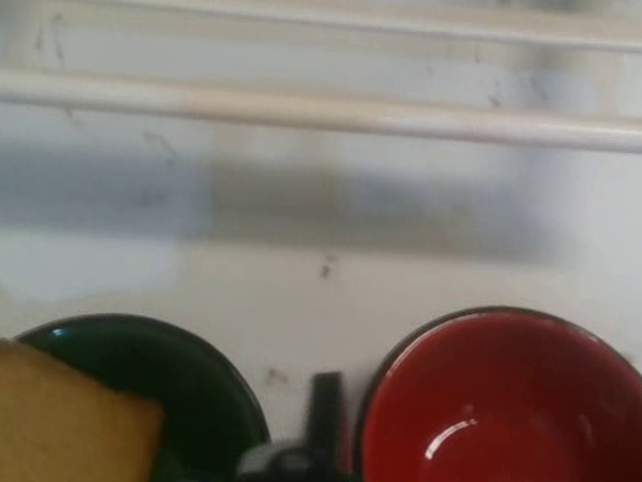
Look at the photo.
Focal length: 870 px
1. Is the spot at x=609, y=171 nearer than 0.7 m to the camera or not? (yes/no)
Yes.
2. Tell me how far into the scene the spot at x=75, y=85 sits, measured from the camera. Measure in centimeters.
About 40.0 cm.
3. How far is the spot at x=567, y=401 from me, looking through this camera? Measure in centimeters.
About 44.6 cm.
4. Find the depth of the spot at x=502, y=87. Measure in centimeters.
About 57.2 cm.
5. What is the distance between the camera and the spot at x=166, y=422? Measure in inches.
About 17.0 in.
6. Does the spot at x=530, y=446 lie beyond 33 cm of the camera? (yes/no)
Yes.
